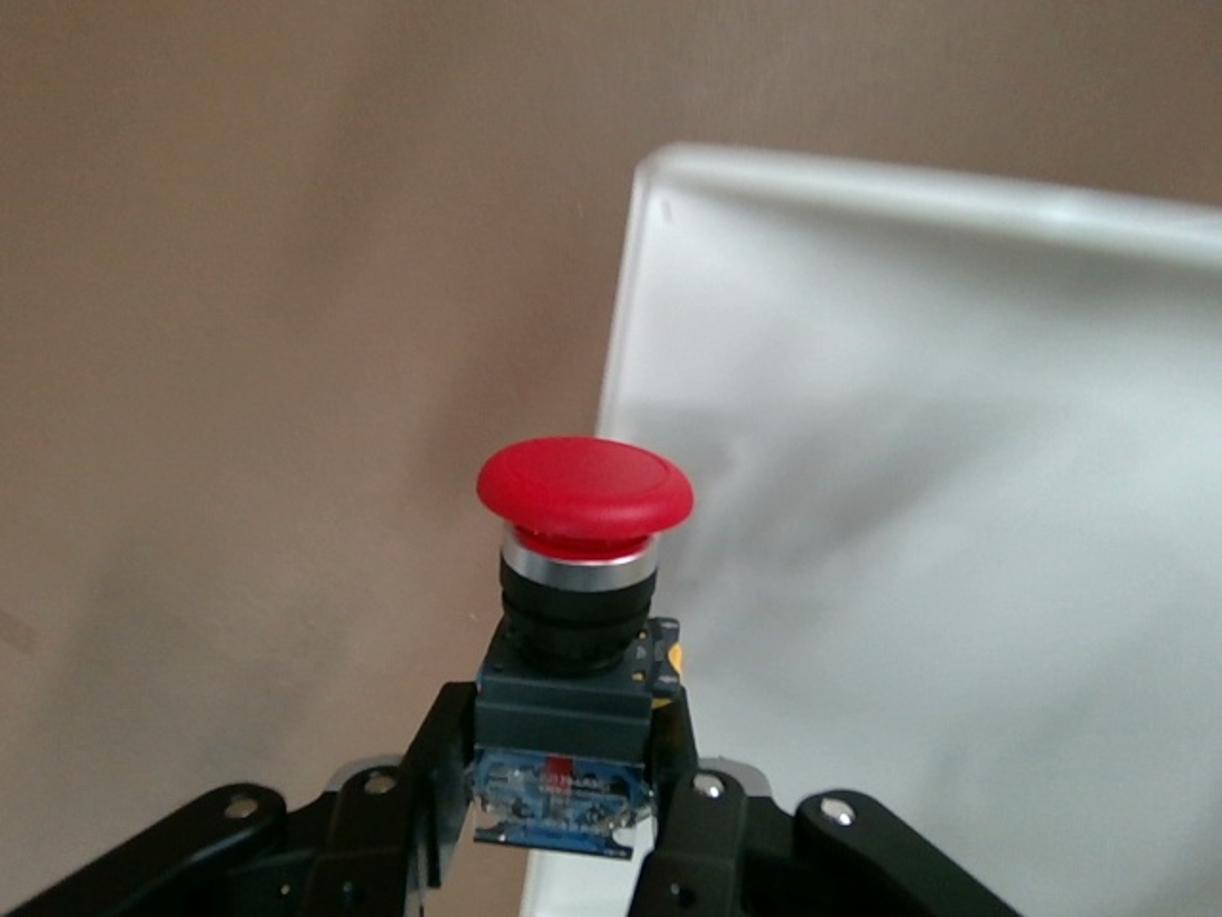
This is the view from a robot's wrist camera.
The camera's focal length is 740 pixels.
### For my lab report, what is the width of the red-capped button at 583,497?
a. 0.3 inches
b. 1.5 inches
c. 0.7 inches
b

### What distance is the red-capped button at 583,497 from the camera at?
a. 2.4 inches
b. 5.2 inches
b

